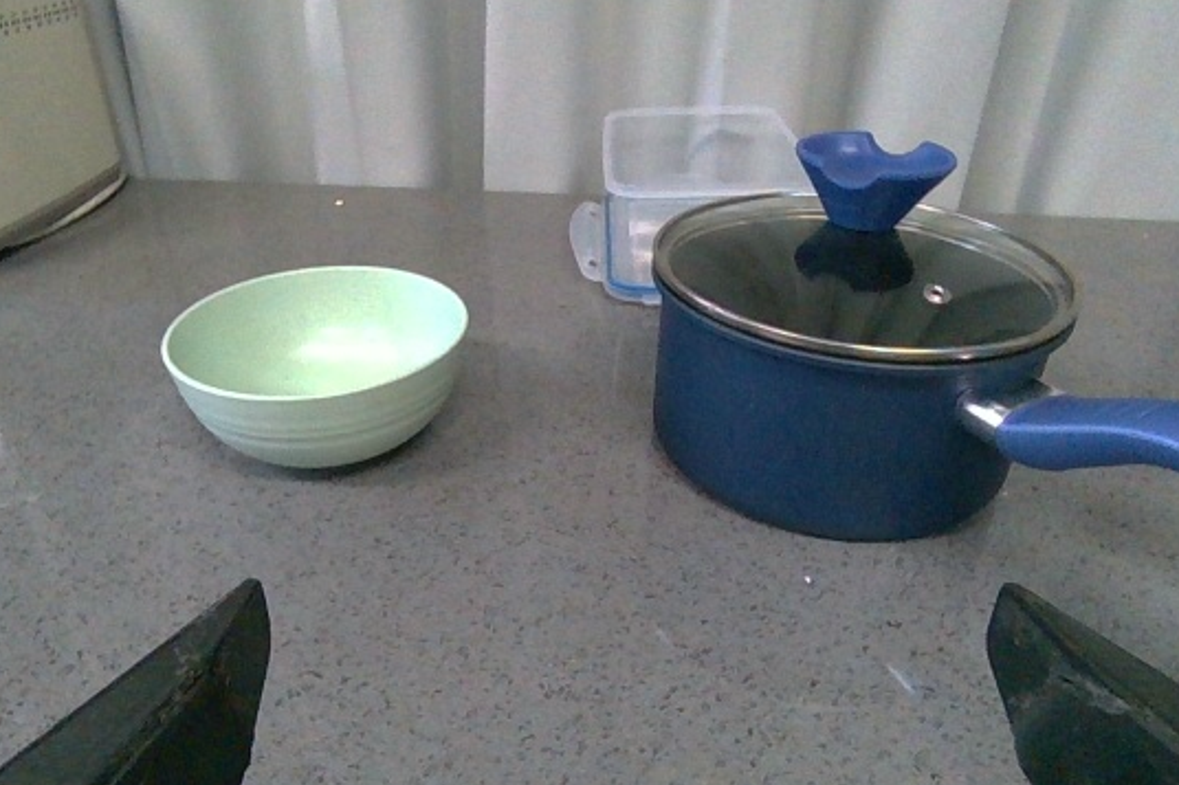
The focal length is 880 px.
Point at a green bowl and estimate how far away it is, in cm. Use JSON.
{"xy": [315, 366], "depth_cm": 44.2}
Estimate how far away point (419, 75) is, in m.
0.708
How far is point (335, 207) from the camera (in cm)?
70.5
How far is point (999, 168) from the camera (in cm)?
70.5
